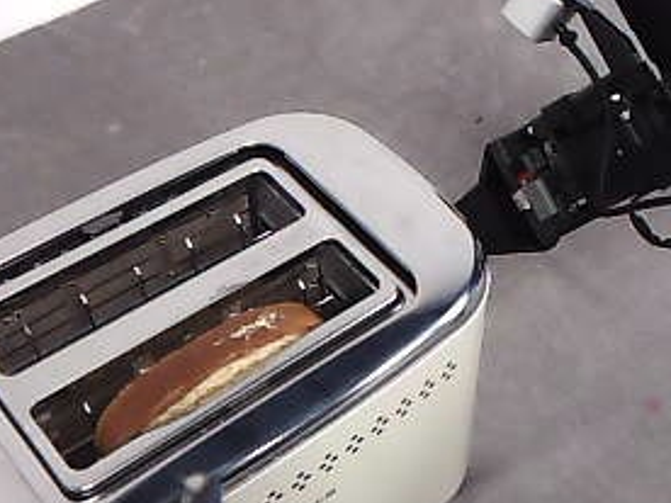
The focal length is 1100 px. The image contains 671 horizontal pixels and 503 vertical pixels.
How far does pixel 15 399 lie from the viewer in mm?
425

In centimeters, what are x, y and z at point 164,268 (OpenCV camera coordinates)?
(-7.6, 0.8, 50.3)

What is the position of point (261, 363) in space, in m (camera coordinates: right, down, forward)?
(-0.028, 0.043, 0.427)

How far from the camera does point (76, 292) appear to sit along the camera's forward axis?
0.480 m

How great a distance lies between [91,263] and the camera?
0.479m

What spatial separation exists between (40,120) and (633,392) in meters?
0.443

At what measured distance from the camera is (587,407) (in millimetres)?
626

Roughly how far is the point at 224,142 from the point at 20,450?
17.3 centimetres

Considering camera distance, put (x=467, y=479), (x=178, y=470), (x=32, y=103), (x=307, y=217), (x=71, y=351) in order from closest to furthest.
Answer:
(x=178, y=470)
(x=71, y=351)
(x=307, y=217)
(x=467, y=479)
(x=32, y=103)

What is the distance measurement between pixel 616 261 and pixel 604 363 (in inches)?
3.29

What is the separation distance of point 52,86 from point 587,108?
42.2cm

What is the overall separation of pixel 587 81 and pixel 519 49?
61 mm

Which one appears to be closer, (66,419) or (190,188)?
(66,419)

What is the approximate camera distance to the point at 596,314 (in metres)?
0.672

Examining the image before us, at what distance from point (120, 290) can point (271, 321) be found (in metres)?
0.081

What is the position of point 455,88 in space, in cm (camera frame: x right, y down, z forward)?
(8.8, -12.0, 81.1)

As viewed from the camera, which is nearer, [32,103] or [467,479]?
[467,479]

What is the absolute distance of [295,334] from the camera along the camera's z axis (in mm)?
441

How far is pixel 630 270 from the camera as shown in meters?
0.694

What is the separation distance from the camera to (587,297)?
681 mm

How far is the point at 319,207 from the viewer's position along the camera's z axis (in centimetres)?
49.8

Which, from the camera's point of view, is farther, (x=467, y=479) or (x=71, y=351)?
(x=467, y=479)

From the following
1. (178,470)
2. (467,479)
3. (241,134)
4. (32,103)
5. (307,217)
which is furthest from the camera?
(32,103)
